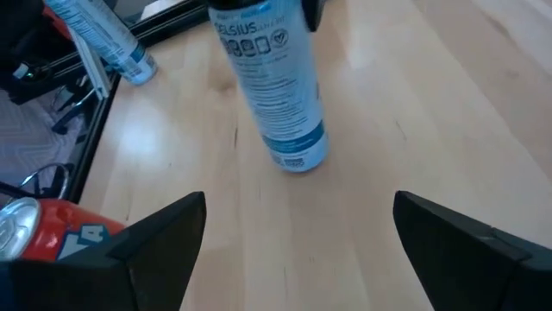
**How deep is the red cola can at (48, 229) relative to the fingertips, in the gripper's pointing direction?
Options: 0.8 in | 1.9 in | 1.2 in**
1.9 in

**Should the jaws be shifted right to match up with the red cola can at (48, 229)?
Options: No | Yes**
No

